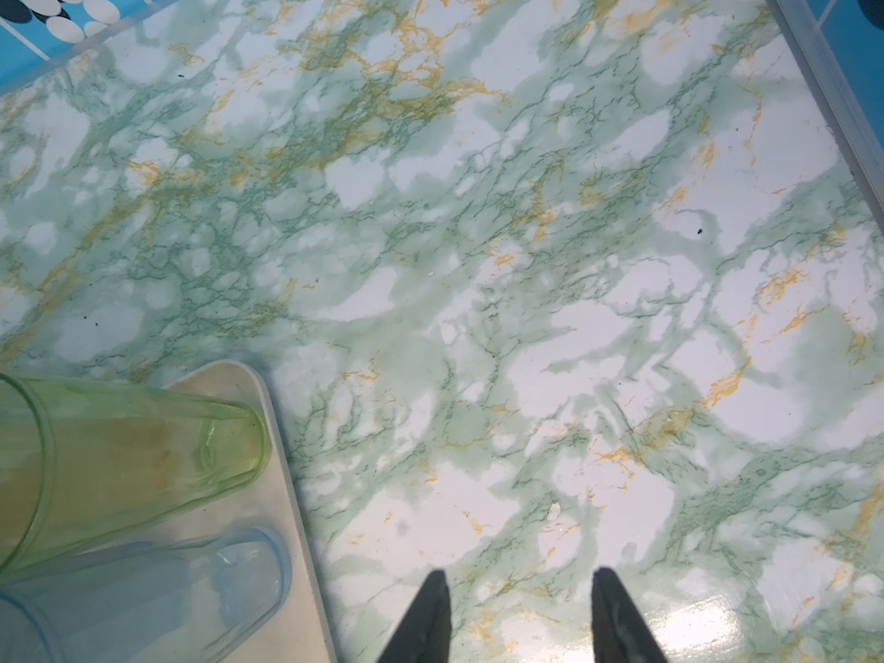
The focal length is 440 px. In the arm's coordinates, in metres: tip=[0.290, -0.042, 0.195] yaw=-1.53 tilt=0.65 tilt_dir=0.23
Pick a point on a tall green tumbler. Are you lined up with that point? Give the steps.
Tall green tumbler: pixel (34, 466)
Going straight down, the gripper lands at: (551, 485)
Gap right in the picture: about -0.197 m
Gap up in the picture: about 0.017 m
Picture right, in the arm's axes = (cos(yaw), sin(yaw)) = (cos(-1.53), sin(-1.53)) = (0.041, -0.999)
Picture up, in the arm's axes = (-sin(yaw), cos(yaw)) = (0.999, 0.041)
Move = gap right * picture right + gap up * picture up = -0.197 * (0.041, -0.999) + 0.017 * (0.999, 0.041) = (0.009, 0.198) m
Target = tip + move = (0.290, -0.042) + (0.009, 0.198) = (0.299, 0.156) m
Distance to move = sqrt(0.009^2 + 0.198^2) = 0.198 m
Lined up (within 0.02 m)? 0.198 >= 0.02, so no
